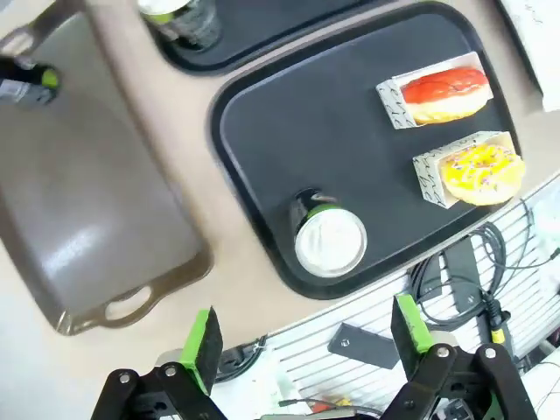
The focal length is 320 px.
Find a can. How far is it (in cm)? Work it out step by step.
Pixel: (329, 234)
Endpoints: (294, 236), (364, 227)
Span in pixels = sqrt((364 - 294)^2 + (236 - 227)^2) = 71 px
True span: about 5.3 cm
Depth = focal length * true span / span in pixels = 320 * 5.3 / 71 = 23.9 cm
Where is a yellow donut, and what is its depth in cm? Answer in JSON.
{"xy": [483, 175], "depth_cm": 25.8}
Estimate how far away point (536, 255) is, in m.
0.54
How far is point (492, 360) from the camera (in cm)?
7.9
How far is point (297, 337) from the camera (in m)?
0.55
